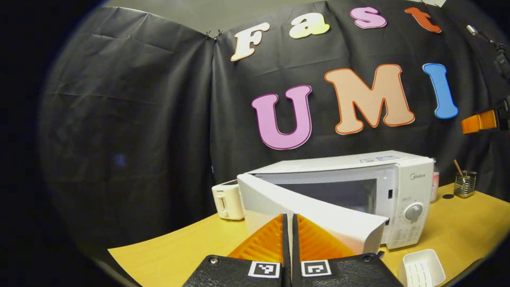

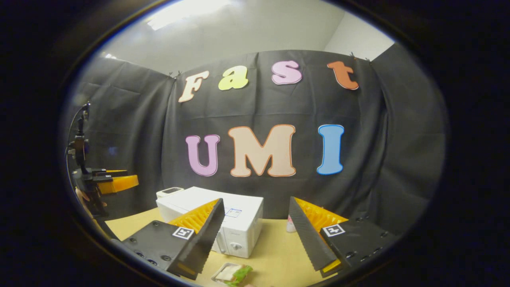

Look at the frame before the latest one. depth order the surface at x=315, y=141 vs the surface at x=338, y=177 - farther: The surface at x=315, y=141
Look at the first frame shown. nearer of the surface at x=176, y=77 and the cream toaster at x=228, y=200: The cream toaster at x=228, y=200
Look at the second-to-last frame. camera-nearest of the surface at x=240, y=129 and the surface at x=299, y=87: The surface at x=299, y=87
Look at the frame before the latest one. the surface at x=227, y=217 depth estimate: 59 cm
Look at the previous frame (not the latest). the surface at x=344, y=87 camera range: 54 cm
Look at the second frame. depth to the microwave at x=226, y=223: 33 cm
